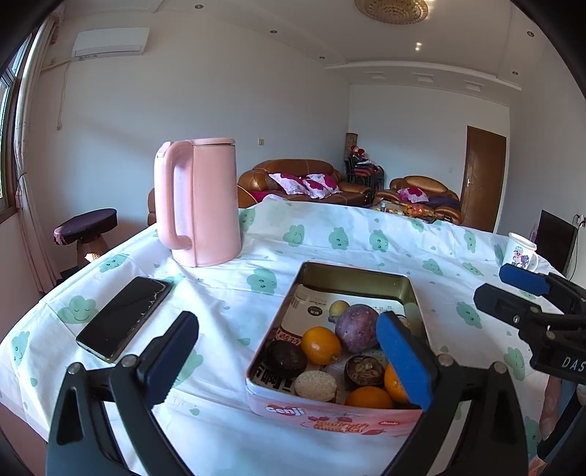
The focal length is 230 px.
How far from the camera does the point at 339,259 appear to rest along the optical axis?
0.41 meters

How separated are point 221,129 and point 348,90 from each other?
3443 millimetres

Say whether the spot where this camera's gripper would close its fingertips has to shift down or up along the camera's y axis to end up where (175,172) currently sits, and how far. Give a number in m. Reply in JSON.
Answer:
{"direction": "up", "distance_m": 0.156}

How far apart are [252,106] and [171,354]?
122.88 inches

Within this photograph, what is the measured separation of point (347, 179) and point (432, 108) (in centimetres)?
243.7

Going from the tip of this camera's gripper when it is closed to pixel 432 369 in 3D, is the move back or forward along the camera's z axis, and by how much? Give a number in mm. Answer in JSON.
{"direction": "back", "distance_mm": 72}

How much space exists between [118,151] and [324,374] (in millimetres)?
2357

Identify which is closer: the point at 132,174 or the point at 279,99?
the point at 132,174

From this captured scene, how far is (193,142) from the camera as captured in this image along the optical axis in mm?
288

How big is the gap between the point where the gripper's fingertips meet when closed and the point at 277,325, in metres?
0.09

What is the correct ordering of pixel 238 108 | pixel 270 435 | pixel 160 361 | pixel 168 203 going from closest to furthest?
pixel 160 361 < pixel 270 435 < pixel 168 203 < pixel 238 108

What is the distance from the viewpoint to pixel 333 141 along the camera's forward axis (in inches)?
158.01

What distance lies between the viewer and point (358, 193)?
3.36m

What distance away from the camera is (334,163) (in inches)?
165.63

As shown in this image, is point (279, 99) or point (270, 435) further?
point (279, 99)

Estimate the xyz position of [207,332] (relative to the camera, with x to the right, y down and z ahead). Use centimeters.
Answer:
(-8.7, 8.9, 22.3)

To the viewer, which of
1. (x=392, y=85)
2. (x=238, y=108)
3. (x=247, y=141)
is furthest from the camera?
(x=392, y=85)

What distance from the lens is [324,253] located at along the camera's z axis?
1.410 feet

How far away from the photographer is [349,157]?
405.1 cm

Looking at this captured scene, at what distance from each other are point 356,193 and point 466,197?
91.80 inches

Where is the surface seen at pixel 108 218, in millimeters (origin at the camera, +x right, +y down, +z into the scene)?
(-1203, -215, 1147)

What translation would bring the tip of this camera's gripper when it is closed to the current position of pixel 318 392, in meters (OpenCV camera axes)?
(0.024, 0.069, 0.009)

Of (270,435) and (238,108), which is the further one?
(238,108)

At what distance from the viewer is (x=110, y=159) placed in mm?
1477

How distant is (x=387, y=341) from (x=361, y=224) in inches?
16.80

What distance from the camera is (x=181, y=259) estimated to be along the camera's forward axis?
1.185ft

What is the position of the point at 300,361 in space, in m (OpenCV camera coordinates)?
(0.012, 0.095, 0.177)
